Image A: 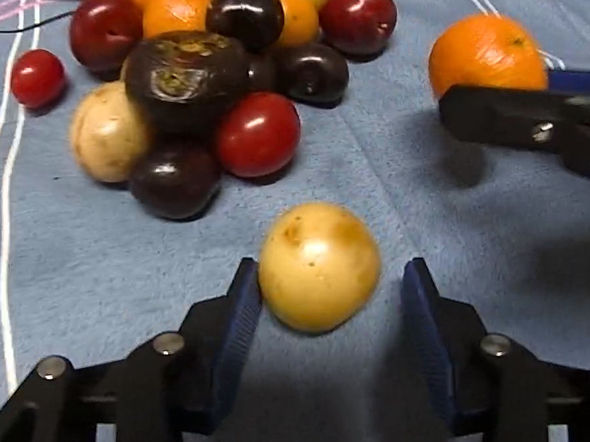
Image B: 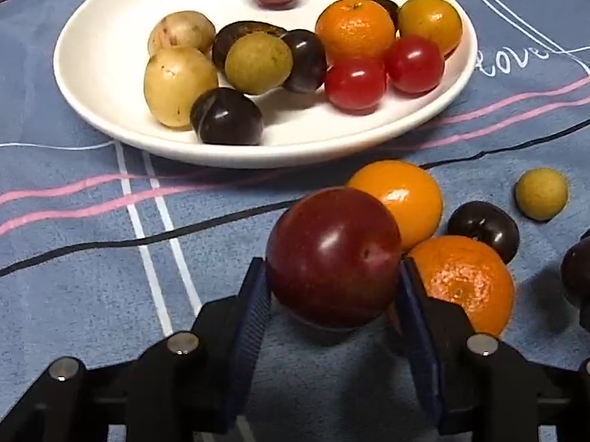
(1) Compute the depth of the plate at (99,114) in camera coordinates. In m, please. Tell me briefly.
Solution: The depth is 0.161 m.
